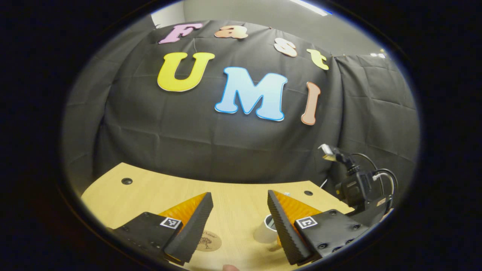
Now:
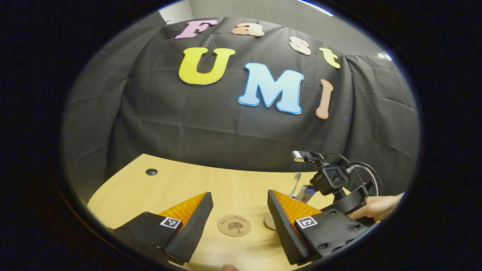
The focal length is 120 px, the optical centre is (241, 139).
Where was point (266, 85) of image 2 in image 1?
[245, 90]
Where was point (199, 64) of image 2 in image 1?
[177, 70]
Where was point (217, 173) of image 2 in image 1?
[191, 185]
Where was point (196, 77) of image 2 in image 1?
[173, 84]
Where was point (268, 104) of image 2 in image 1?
[247, 111]
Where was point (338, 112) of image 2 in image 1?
[326, 117]
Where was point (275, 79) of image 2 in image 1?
[255, 84]
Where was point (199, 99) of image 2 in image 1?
[175, 107]
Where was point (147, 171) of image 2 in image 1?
[123, 180]
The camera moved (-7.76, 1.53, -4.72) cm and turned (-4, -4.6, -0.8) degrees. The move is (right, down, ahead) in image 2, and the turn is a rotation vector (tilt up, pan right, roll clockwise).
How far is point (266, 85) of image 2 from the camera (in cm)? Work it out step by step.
Match in image 1: (245, 90)
Lens distortion: too large to triangulate
Estimated depth ≈ 70.3 cm
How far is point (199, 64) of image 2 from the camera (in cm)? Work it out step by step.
Match in image 1: (177, 70)
Lens distortion: too large to triangulate
Estimated depth ≈ 62.8 cm
